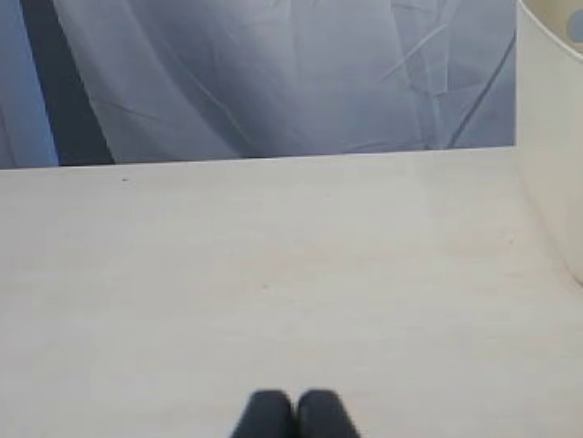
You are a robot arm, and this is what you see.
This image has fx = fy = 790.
Operator: What distance separates the spot at column 33, row 159 from the camera?
1: 531 millimeters 2: 1069 millimeters
Robot: 2
Operator: Compute the depth of the spot at column 320, row 191 in camera coordinates.
1: 628 millimeters 2: 289 millimeters 3: 1364 millimeters
Robot: 1
Operator: Check whether the distance from the camera to the spot at column 104, row 296 exceeds 1000 millimeters.
1: Yes 2: No
Robot: 2
Operator: Taking depth into account, what's the distance between the spot at column 320, row 191 and the spot at column 443, row 13?
1: 263 millimeters 2: 436 millimeters
Robot: 1
Operator: Less than 400 millimeters between the lens and the spot at column 443, row 13?
1: No 2: Yes
Robot: 1
